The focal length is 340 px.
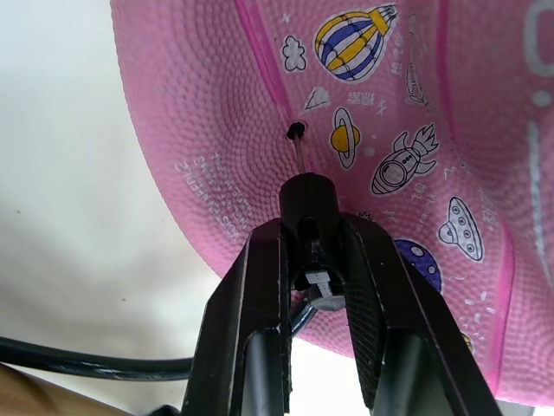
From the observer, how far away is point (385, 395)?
0.064 m

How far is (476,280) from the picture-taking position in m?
0.094

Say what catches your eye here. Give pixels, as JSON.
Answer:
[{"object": "needle", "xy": [299, 155]}]

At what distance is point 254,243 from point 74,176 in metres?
0.073

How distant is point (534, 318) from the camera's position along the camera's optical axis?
0.292 feet

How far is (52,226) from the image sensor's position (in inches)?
4.53

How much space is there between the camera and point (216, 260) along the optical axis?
11.2cm

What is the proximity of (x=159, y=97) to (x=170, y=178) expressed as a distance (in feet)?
0.075

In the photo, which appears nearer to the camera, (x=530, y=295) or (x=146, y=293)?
(x=530, y=295)

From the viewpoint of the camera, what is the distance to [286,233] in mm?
87

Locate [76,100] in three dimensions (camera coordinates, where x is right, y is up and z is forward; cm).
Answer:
(-6.1, 3.2, 10.2)

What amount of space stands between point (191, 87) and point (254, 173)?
0.030m

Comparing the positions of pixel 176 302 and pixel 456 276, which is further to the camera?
pixel 176 302

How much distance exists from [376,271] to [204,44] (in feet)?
0.201

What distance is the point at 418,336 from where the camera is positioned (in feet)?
0.189

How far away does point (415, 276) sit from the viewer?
68 mm

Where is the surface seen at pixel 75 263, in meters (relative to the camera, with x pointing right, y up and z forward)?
(-0.073, -0.021, 0.122)
